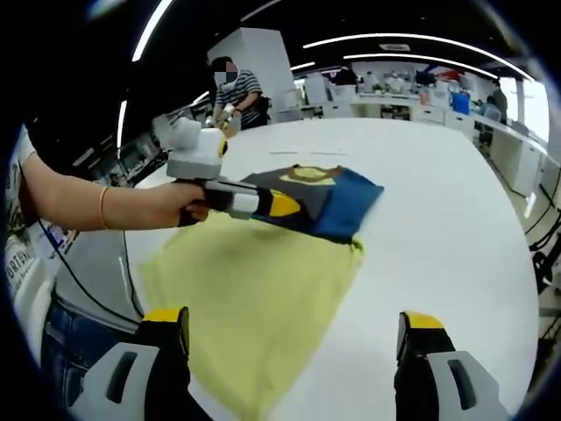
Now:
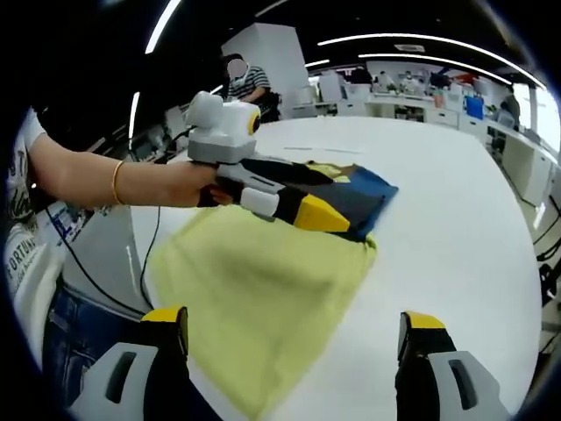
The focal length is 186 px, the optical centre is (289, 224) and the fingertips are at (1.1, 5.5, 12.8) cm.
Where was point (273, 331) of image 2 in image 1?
[266, 333]
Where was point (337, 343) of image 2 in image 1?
[331, 343]
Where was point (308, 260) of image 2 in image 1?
[295, 264]
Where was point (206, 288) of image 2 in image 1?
[197, 295]
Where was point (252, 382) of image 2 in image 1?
[247, 383]
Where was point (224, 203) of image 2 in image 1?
[204, 217]
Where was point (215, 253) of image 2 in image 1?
[204, 260]
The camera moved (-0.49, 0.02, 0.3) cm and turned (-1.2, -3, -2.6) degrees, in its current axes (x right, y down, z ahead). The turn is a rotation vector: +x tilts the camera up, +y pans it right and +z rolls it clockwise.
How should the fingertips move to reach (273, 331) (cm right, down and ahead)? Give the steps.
In image 1: (266, 333)
Lens distortion: too large to triangulate
Depth by eye: about 16.4 cm
Right of the camera: about -1.6 cm
Down from the camera: about 10.8 cm
From the fingertips = (right, down, depth) - fingertips = (-1.6, 10.8, 16.4) - (1.1, 5.5, 12.8) = (-2.7, 5.3, 3.6) cm
Between the fingers? no
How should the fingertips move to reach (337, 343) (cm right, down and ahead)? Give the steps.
In image 1: (331, 343)
Lens distortion: too large to triangulate
Depth by eye: about 14.1 cm
Right of the camera: about 4.4 cm
Down from the camera: about 10.9 cm
From the fingertips = (right, down, depth) - fingertips = (4.4, 10.9, 14.1) - (1.1, 5.5, 12.8) = (3.3, 5.4, 1.3) cm
Between the fingers? no
